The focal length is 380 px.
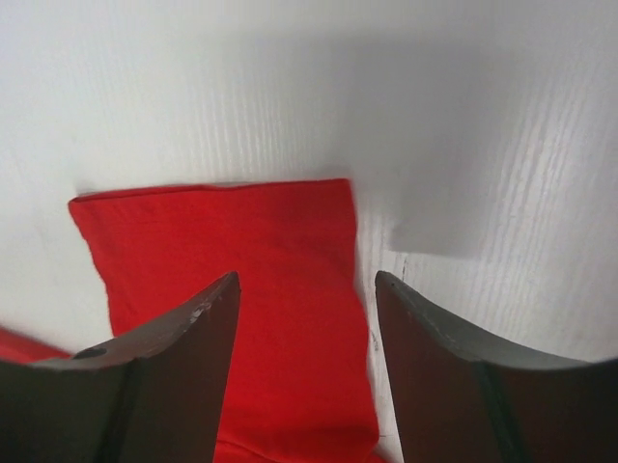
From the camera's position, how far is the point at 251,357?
21.8 cm

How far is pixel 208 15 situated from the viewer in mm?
146

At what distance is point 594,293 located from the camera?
0.464 feet

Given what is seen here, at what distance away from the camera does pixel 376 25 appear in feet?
0.421

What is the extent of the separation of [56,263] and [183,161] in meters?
0.139

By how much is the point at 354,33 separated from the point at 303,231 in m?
0.082

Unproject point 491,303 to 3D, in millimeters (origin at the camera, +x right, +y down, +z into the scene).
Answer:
(76, 28, 158)

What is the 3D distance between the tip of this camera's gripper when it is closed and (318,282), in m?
0.032

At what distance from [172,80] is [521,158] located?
14.4 centimetres

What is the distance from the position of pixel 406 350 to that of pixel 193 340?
0.057 metres

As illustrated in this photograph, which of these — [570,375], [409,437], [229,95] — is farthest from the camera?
[229,95]

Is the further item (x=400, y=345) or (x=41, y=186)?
(x=41, y=186)

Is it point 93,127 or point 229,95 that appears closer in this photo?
point 229,95

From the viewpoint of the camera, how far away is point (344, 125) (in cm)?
14.6

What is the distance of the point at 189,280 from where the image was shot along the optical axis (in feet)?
0.685

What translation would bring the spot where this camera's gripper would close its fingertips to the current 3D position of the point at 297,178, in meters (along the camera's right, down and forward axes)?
(-0.004, -0.042, 0.013)

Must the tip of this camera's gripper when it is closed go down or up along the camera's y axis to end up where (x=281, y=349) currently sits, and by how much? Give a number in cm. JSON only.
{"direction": "down", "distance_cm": 4.5}

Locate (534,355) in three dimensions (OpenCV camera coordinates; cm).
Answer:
(4.2, 2.2, 7.0)

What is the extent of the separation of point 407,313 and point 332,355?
0.103 m

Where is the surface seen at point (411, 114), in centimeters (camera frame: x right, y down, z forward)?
(3.7, -4.4, 13.6)

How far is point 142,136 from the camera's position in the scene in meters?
0.180

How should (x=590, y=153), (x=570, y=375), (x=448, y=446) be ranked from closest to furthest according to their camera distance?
(x=570, y=375) → (x=448, y=446) → (x=590, y=153)

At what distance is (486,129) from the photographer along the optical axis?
5.14 inches

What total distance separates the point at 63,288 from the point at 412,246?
9.35 inches

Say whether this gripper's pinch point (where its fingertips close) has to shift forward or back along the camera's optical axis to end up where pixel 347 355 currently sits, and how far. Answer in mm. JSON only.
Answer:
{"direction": "forward", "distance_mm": 44}

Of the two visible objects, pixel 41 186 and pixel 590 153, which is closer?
pixel 590 153

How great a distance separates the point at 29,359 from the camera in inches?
11.62
